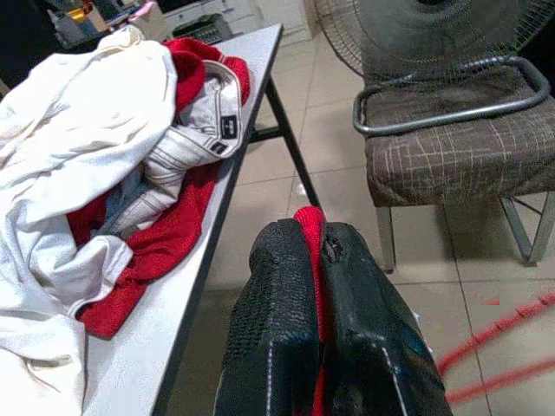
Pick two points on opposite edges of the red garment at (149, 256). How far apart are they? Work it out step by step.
Real span ≈ 20.1 cm
Opposite edges: (87, 328), (215, 180)
Span in the image = √((215 − 87)² + (328 − 180)²) = 196 px
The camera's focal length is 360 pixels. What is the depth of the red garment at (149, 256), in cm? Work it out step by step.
Depth = focal length × real span ÷ span in the image = 360 × 20.1 ÷ 196 = 36.9 cm
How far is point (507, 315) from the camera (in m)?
0.913
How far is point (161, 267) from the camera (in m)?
0.348
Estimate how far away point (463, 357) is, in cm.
87.8
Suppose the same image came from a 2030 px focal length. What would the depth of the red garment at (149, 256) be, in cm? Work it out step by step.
Depth = focal length × real span ÷ span in the image = 2030 × 20.1 ÷ 196 = 208.2 cm
